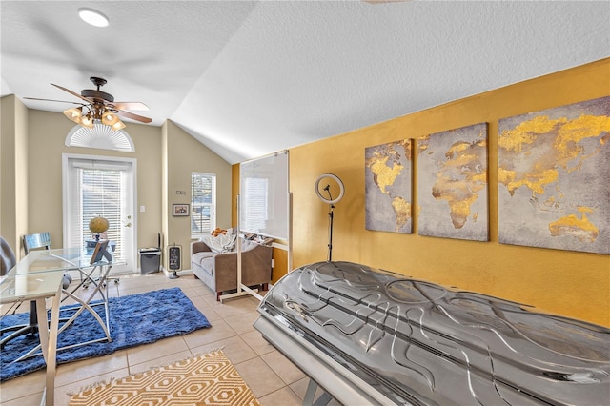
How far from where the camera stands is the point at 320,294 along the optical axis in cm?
175

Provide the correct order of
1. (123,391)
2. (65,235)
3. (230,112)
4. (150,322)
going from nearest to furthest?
(123,391) < (150,322) < (230,112) < (65,235)

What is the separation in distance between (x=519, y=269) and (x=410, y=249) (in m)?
0.80

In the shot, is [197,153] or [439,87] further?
[197,153]

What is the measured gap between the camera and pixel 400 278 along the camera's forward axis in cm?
179

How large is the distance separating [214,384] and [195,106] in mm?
3521

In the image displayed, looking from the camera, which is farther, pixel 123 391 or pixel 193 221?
pixel 193 221

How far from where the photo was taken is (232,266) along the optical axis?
12.9 feet

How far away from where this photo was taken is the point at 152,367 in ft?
7.63

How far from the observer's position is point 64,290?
253 cm

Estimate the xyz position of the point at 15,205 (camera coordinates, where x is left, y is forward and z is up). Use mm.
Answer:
(4028, 3773, -33)

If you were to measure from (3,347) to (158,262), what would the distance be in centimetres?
264

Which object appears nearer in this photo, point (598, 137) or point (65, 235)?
point (598, 137)

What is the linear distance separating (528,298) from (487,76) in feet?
4.83

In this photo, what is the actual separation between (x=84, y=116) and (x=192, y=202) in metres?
2.50

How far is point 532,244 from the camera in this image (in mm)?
1702

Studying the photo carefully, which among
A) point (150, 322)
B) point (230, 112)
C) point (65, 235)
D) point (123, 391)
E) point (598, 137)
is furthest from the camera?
point (65, 235)

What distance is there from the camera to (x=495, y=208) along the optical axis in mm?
1897

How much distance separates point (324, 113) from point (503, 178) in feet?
5.63

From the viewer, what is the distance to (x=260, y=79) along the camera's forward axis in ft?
9.05

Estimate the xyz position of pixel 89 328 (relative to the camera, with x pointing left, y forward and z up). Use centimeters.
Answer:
(235, 295, -136)

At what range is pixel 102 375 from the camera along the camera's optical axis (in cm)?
223

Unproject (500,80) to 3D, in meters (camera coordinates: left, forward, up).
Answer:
(-1.30, 1.80, 0.81)
